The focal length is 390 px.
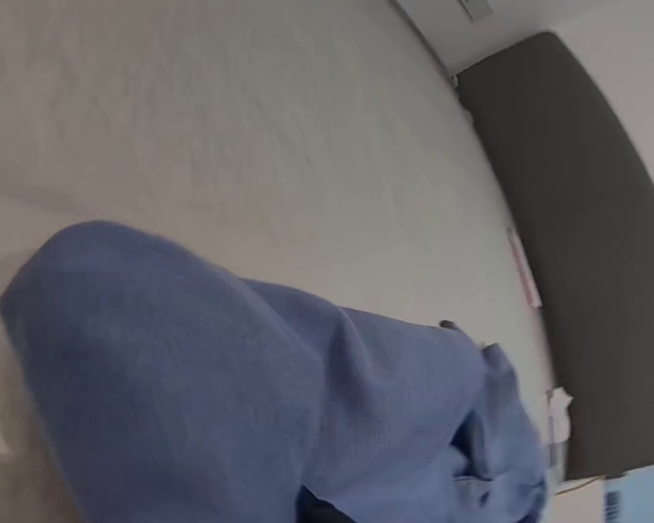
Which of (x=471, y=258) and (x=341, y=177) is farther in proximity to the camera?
(x=471, y=258)

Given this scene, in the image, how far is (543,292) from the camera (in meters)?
1.072

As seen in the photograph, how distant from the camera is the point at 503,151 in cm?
128.0

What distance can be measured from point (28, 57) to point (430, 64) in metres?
1.199

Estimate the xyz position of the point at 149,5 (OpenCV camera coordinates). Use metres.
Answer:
(-0.084, -0.141, 0.166)

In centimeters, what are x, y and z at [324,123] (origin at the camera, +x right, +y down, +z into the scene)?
(0.1, -9.7, 26.7)

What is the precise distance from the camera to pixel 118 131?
12.5 centimetres

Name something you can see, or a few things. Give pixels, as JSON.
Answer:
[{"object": "blue short-sleeved shirt", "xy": [186, 402]}]

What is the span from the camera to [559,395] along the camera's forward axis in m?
0.843

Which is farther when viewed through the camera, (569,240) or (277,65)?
(569,240)

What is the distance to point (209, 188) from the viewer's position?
15.4 cm

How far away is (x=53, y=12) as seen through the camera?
116 mm

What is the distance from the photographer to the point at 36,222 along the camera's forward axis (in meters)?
0.090

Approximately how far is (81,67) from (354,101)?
0.848 feet

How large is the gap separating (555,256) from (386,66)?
847 mm

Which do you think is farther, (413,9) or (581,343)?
(413,9)

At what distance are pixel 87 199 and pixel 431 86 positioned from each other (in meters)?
0.890

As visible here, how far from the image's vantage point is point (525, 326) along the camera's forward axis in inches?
29.40
